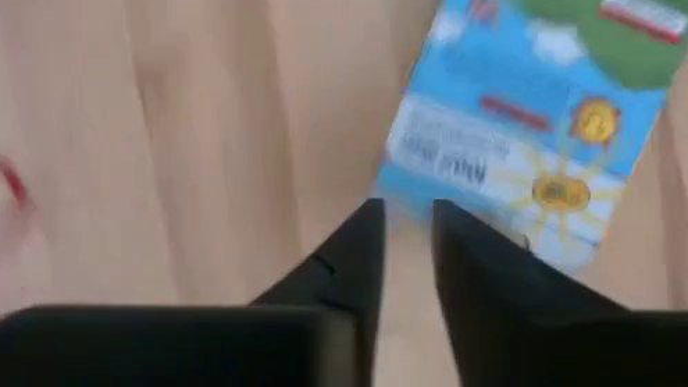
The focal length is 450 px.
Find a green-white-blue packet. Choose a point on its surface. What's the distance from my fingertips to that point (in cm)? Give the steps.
Where the fingertips would meet: pixel (416, 216), depth: about 10.9 cm
Green-white-blue packet: pixel (542, 81), depth: about 12.9 cm
Forward = object depth - fingertip depth = 12.9 - 10.9 = 2.0 cm
Right of the fingertips: about 3.8 cm
Down from the fingertips: about -3.5 cm
Distance = sqrt(forward^2 + right^2 + down^2) = sqrt(2.0^2 + 3.8^2 + (-3.5)^2) = 5.5 cm
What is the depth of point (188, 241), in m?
0.16
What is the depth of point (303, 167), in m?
0.16
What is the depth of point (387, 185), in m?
0.13
